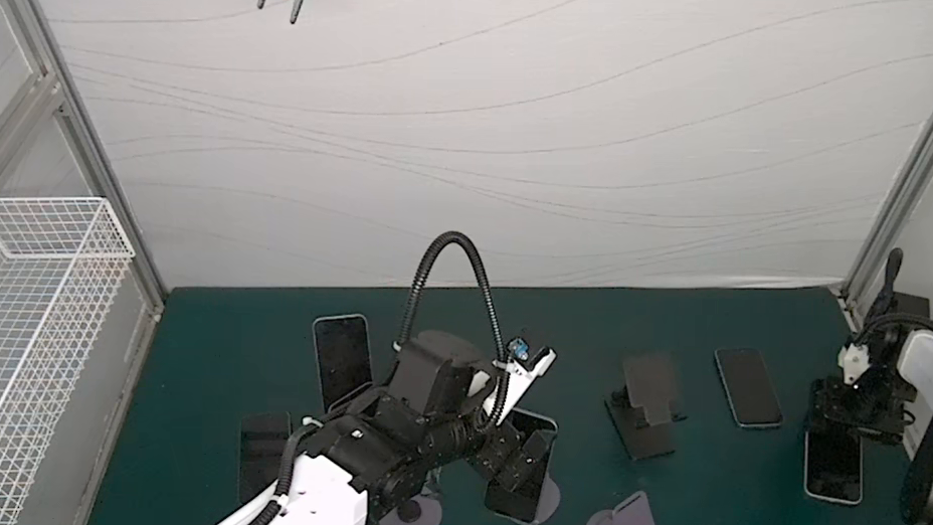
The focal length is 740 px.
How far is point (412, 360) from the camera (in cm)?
60.4
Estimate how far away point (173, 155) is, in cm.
105.3
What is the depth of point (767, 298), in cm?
124.6
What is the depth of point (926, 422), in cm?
63.9
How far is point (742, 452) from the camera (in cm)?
105.7
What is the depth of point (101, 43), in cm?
93.6
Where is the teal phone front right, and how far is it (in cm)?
(749, 383), 111.9 cm
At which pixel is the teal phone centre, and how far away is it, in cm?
(507, 491), 73.2 cm
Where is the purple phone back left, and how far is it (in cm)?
(340, 339), 97.9 cm
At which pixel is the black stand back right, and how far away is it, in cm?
(643, 417), 99.5 cm
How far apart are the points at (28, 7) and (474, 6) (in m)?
0.532
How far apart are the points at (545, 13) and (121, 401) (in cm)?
84.8
